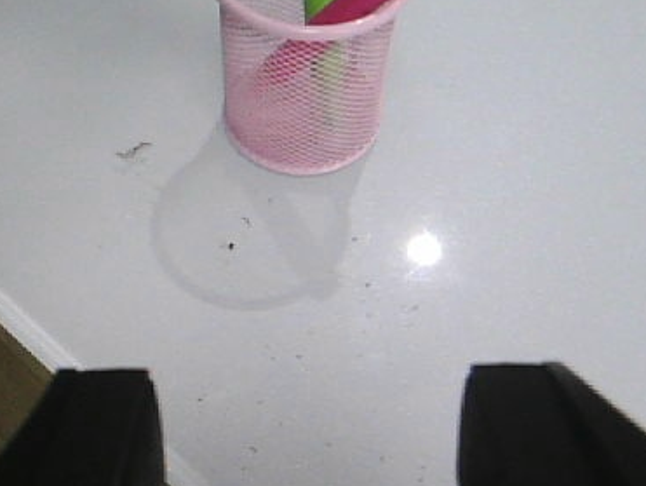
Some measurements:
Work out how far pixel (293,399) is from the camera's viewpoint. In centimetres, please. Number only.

35.6

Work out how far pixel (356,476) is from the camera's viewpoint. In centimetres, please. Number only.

34.1

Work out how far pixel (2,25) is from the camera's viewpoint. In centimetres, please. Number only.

46.3

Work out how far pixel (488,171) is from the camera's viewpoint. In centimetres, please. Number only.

42.7

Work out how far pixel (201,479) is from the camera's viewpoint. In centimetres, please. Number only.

33.6

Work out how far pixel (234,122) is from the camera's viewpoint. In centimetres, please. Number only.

41.4

